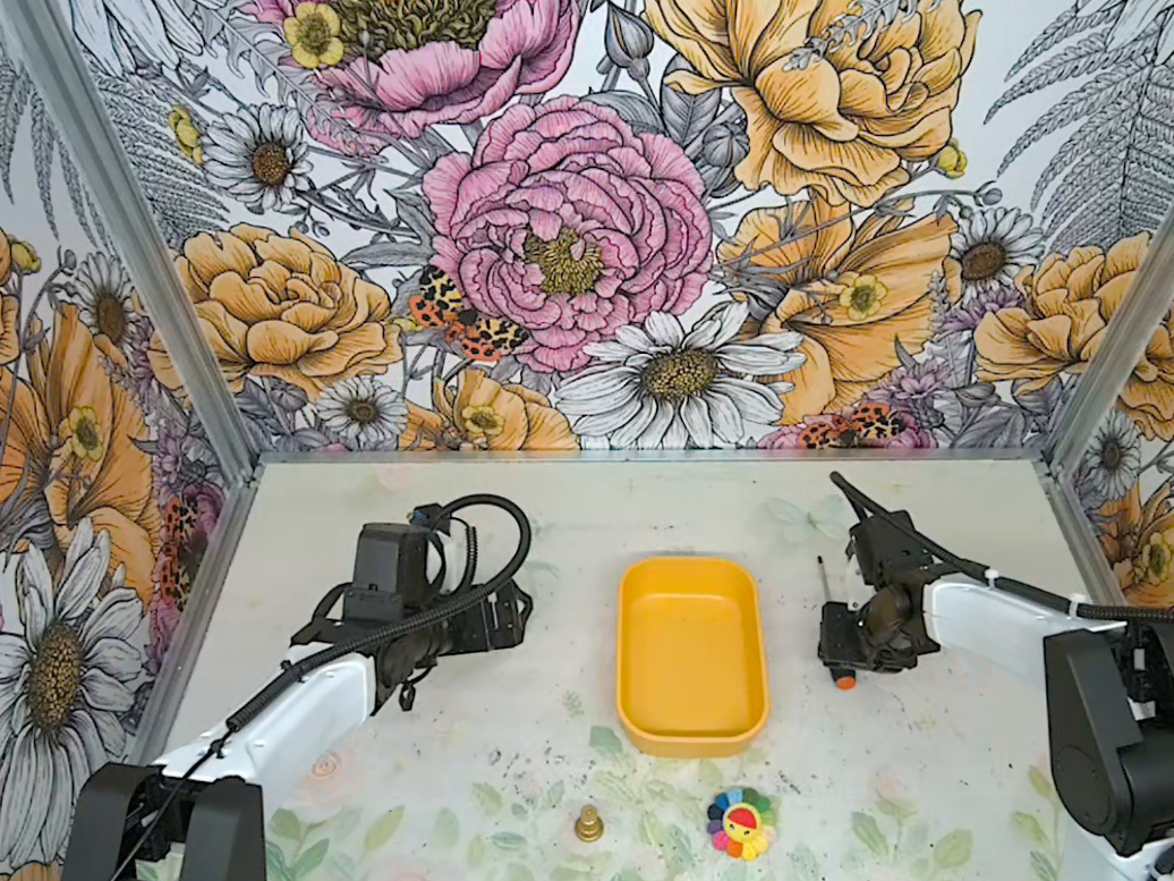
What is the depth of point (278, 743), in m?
0.523
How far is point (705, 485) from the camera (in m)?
1.221
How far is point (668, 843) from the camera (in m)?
0.884
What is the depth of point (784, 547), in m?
1.153
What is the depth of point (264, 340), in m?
1.124
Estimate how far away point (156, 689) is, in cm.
105.4
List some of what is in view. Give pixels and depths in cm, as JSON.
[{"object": "multicolour round toy", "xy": [741, 824], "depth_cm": 88.3}]
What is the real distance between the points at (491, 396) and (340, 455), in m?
0.259
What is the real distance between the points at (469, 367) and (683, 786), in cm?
61.5
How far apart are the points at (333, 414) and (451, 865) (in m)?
0.665
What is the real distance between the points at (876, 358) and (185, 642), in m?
0.976
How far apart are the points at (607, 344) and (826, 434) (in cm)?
35.8
